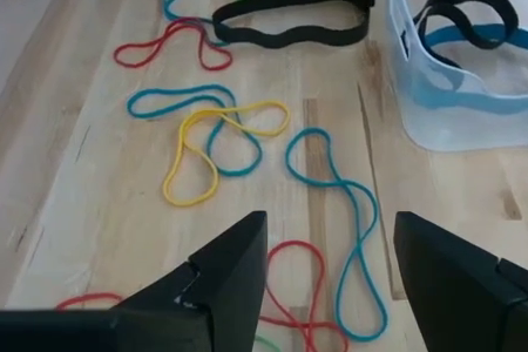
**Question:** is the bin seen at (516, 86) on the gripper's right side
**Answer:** yes

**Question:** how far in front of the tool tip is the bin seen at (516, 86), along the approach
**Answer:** About 0.200m along the axis.

